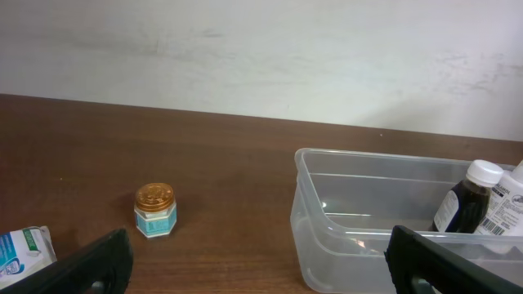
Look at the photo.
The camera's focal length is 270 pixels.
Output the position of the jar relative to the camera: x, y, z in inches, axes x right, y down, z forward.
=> (-4.4, 2.3, 10.8)
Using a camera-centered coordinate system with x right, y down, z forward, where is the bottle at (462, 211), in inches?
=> (9.5, 3.0, 12.5)
